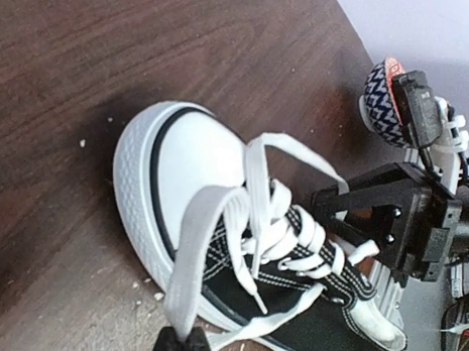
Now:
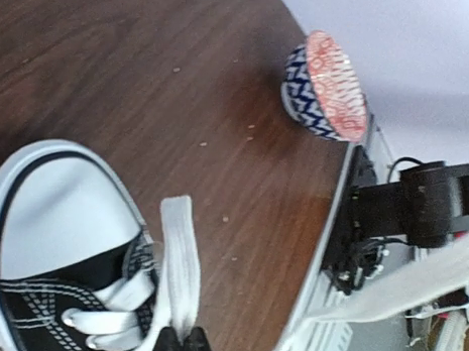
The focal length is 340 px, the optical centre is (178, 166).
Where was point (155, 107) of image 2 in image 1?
[282, 94]
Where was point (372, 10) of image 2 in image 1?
[427, 46]
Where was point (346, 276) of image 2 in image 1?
[403, 269]
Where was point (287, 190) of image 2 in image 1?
hidden
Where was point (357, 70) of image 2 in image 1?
hidden
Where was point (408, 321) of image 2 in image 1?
[443, 335]
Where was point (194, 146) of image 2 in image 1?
[306, 131]
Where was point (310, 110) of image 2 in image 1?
[386, 117]
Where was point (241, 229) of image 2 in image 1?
hidden
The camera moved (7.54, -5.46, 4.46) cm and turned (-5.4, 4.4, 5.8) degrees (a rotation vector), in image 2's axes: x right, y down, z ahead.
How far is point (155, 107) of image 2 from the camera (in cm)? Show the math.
Same point in image 1: (282, 94)
Lens distortion: too large to triangulate
Estimated depth ≈ 23.2 cm
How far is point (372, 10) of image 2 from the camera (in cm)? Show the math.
Same point in image 1: (427, 46)
Lens distortion: too large to triangulate
Estimated depth ≈ 38.2 cm
